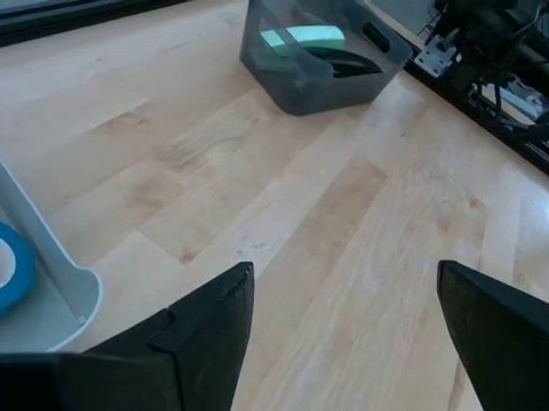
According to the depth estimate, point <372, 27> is 20.7 in from the camera.
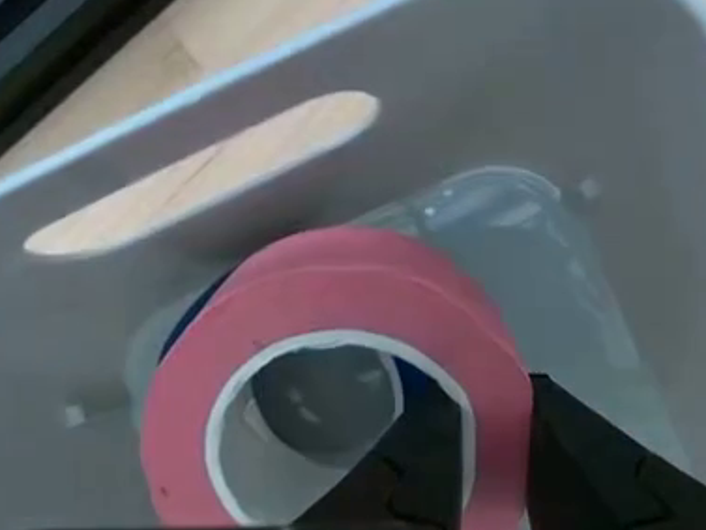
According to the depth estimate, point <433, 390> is 3.7 in from the camera.
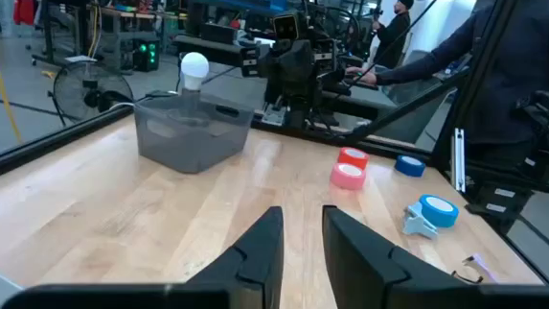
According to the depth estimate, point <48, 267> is 10.9 in from the camera.
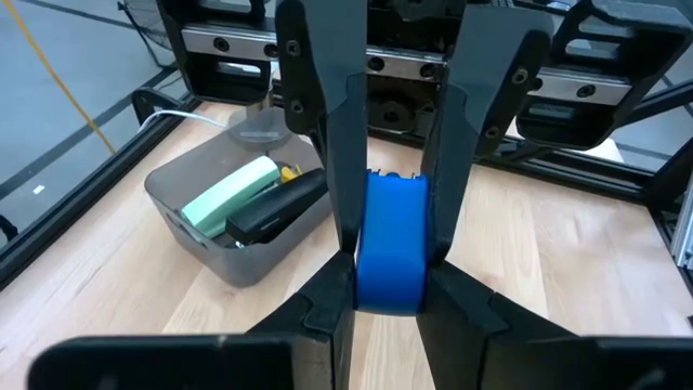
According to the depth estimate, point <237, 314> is 13.4 in from the camera.
